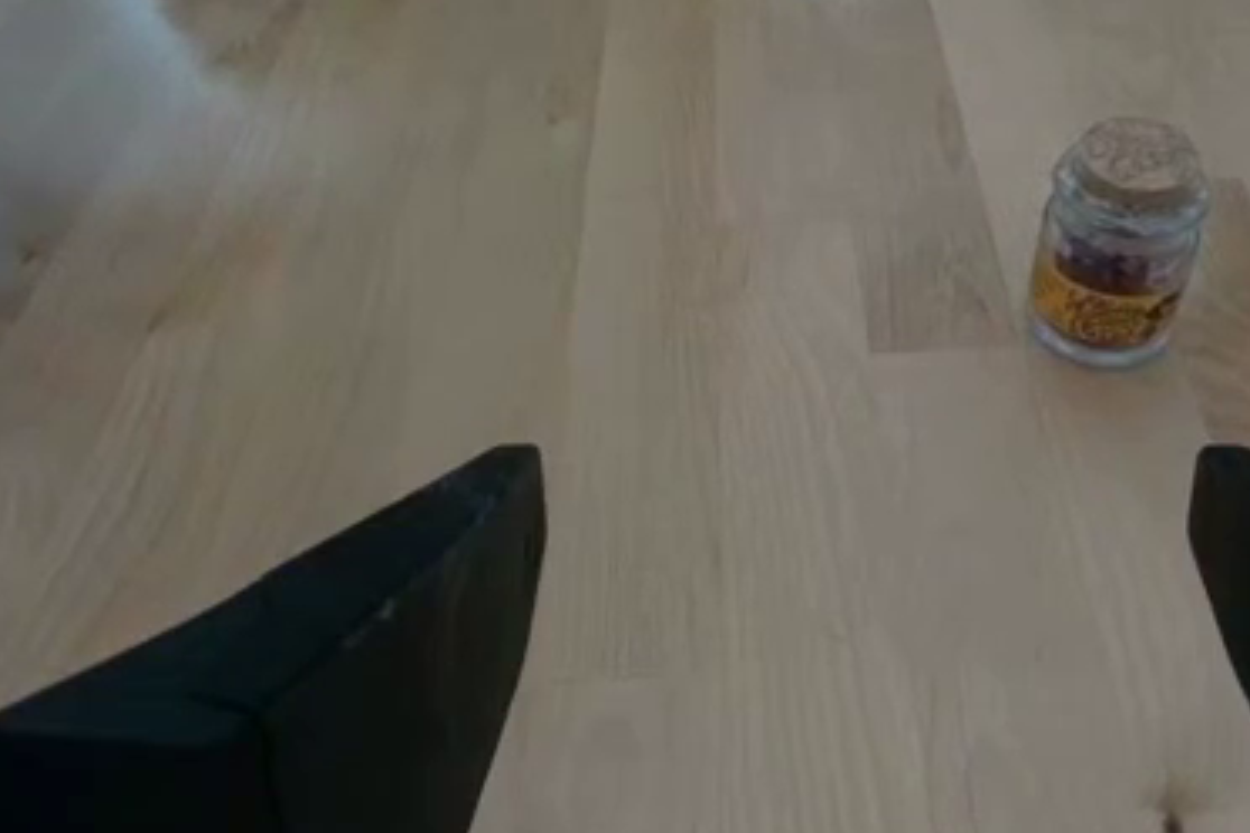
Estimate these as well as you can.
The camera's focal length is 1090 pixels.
To grasp the small cork-topped spice jar, the gripper must open about 3.9 cm.
At its longest, the small cork-topped spice jar measures roughly 6.5 cm.
